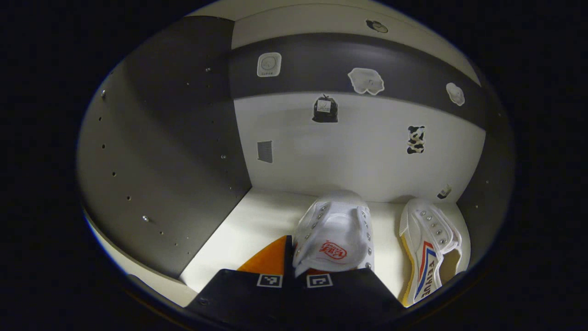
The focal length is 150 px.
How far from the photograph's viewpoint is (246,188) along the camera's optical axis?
28.8 centimetres

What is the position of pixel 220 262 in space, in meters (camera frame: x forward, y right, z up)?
(0.152, -0.106, -0.159)

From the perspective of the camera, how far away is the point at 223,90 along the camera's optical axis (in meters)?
0.184

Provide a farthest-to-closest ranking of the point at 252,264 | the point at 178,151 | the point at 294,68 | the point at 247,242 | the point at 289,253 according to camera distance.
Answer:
the point at 247,242
the point at 294,68
the point at 178,151
the point at 289,253
the point at 252,264

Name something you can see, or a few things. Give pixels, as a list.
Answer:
- white shoe (334, 236)

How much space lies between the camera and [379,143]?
188 millimetres

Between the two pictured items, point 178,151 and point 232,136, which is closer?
point 178,151

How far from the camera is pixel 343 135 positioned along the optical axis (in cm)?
19.9

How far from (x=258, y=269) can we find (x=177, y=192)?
0.136 m

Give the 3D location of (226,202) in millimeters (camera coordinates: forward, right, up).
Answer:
(229, -115, -68)

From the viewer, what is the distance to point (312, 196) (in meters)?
0.280

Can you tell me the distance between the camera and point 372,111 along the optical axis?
16.7 cm

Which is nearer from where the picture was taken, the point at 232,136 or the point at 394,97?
the point at 394,97

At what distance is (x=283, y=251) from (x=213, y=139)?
0.611ft

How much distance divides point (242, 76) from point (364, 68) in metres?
0.183

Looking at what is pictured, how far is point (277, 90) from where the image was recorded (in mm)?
187

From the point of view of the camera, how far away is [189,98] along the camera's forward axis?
12.9cm

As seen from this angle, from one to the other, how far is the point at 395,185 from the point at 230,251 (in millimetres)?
300
